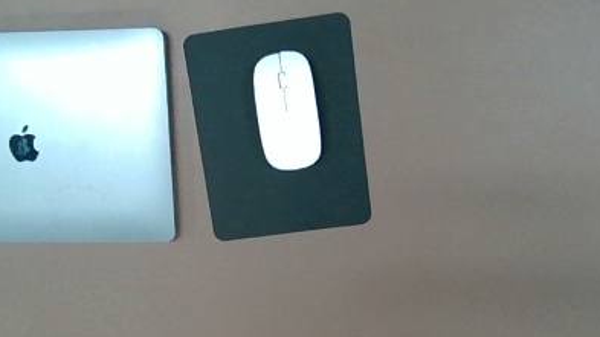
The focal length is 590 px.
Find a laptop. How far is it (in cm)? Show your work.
Pixel: (23, 136)
Edges: (17, 33), (23, 242)
Apparent size = sqrt((23 - 17)**2 + (242 - 33)**2) = 209 px
True size ~ 21.1 cm
Depth = focal length * true size / apparent size = 590 * 21.1 / 209 = 59.6 cm
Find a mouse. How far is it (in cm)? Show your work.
Pixel: (284, 95)
Edges: (278, 53), (295, 170)
Apparent size = sqrt((295 - 278)**2 + (170 - 53)**2) = 118 px
True size ~ 11.4 cm
Depth = focal length * true size / apparent size = 590 * 11.4 / 118 = 57.0 cm
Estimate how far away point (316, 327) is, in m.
0.631
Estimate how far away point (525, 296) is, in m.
0.616
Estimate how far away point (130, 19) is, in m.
0.575
